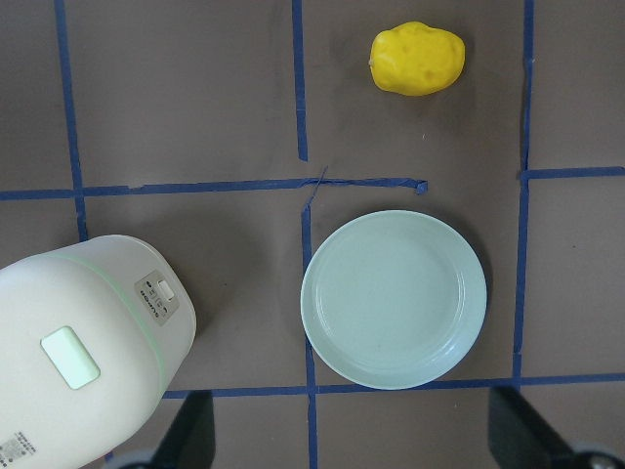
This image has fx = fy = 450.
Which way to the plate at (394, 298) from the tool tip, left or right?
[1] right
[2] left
[1]
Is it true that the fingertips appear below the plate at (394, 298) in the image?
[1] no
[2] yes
[2]
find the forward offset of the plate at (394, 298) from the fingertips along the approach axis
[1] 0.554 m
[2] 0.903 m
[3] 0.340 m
[3]
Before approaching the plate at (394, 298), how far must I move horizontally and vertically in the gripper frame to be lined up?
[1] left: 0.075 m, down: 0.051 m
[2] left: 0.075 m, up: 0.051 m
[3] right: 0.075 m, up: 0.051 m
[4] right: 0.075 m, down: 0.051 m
[4]
